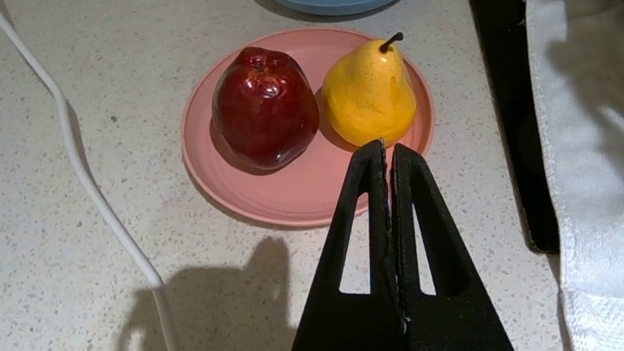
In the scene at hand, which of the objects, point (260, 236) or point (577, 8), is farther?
point (577, 8)

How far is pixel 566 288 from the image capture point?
275mm

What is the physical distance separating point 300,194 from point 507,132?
175 millimetres

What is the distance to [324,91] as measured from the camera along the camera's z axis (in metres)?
0.330

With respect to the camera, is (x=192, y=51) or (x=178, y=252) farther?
(x=192, y=51)

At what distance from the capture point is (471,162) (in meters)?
0.344

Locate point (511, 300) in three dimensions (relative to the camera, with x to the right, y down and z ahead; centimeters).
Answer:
(12.9, 8.0, 28.2)

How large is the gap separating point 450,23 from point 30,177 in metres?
0.388

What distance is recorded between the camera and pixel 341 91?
0.310 meters

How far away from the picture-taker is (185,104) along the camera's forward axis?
0.386m

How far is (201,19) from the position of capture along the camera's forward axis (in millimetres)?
448

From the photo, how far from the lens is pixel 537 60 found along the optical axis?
0.387 metres

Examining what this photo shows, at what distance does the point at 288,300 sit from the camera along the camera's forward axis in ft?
0.948

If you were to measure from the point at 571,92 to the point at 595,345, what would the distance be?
0.209 m

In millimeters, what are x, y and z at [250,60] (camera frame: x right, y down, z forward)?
(-38, -72, 285)

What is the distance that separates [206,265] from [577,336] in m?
0.237

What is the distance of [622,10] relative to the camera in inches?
15.73

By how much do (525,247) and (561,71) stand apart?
6.84 inches

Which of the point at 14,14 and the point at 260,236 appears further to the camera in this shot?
the point at 14,14

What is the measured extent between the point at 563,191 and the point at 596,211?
0.025 metres

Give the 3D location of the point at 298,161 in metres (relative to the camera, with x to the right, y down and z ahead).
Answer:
(-0.009, -0.011, 0.337)
